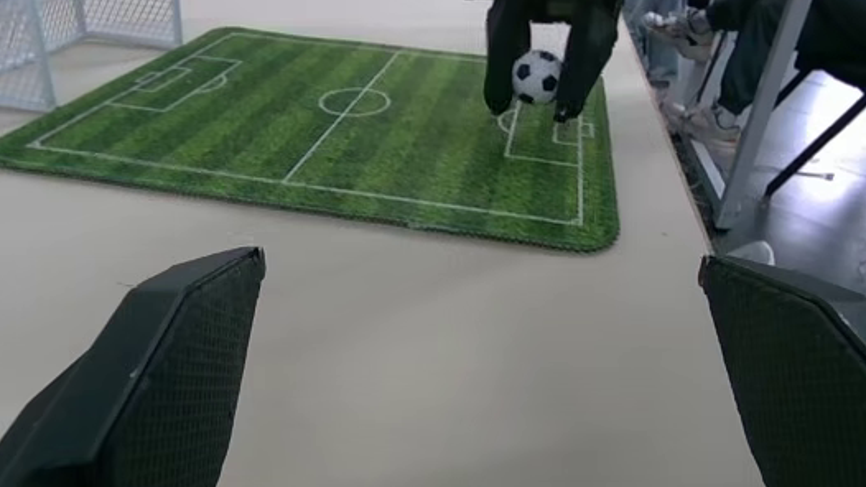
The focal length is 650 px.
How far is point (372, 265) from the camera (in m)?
0.20
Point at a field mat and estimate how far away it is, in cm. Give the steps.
Position in the image: (275, 117)
Endpoints: (89, 92), (612, 166)
Span in pixels = √((612 − 89)² + (166 − 92)²) = 528 px
Real span ≈ 24.0 cm
Depth = focal length × real span / span in pixels = 650 × 24.0 / 528 = 29.5 cm
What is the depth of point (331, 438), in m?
0.14
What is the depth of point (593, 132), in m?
0.29
